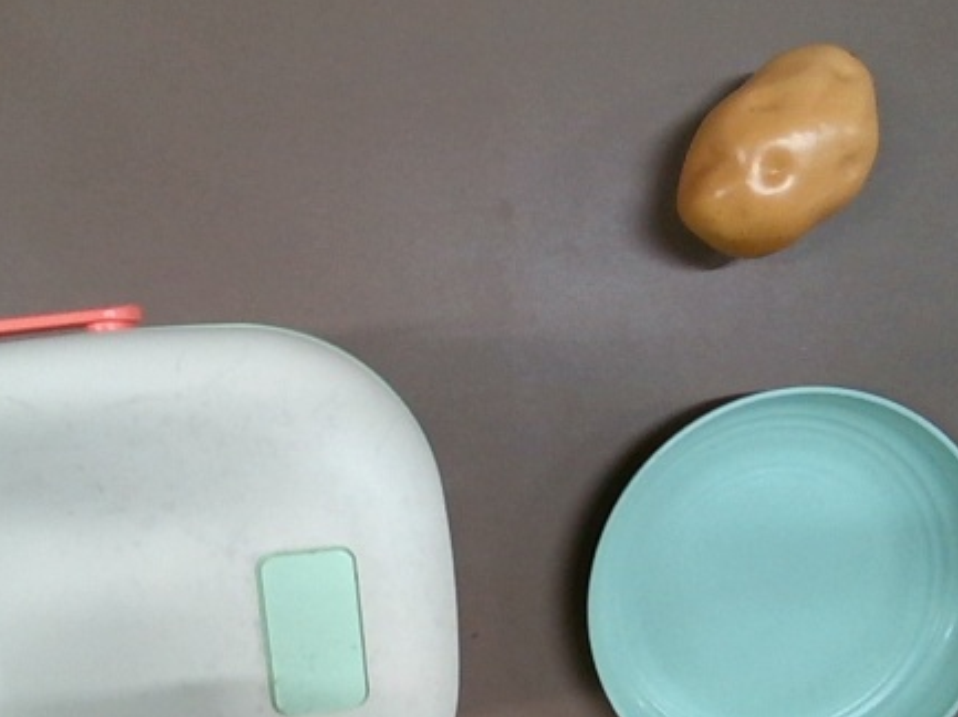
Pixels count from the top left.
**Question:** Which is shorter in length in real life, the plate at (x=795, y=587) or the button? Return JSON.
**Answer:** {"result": "button"}

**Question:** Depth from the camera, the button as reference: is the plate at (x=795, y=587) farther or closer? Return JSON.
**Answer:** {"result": "farther"}

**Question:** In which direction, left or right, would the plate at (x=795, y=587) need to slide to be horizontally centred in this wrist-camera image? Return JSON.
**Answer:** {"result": "left"}

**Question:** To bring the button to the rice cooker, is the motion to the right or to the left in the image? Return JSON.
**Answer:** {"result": "left"}

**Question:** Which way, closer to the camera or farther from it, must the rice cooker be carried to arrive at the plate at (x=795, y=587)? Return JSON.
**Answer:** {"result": "farther"}

